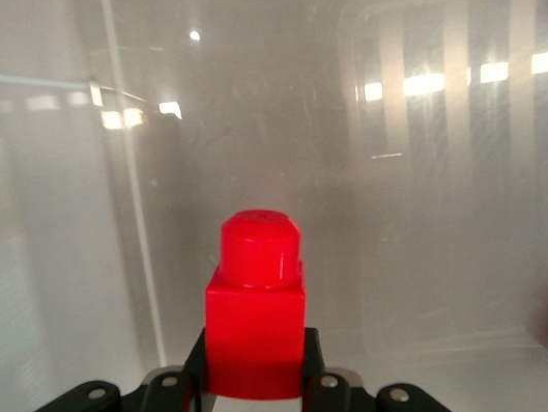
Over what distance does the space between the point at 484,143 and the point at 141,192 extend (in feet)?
0.60

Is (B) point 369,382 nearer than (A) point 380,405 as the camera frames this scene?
No

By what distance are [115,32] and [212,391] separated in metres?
0.17

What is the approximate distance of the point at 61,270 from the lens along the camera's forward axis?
8.65 inches

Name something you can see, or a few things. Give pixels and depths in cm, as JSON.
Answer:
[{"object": "red block", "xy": [257, 304], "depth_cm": 12.2}]

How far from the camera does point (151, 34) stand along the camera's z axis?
197mm

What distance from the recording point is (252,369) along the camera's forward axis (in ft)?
0.41

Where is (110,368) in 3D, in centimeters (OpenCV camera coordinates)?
(-9.5, 9.4, 23.1)

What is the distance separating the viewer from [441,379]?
23.6 cm

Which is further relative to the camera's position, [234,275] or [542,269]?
[542,269]

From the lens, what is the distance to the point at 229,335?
0.406ft

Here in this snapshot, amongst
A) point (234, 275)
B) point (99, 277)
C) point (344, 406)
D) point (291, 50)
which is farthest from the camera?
point (99, 277)

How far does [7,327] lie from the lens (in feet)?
0.74

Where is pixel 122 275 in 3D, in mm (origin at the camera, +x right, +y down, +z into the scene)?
(-83, 38, 220)

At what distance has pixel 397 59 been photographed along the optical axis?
0.658 feet

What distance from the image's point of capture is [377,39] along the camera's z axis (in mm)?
199

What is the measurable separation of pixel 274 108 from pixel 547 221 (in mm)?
164
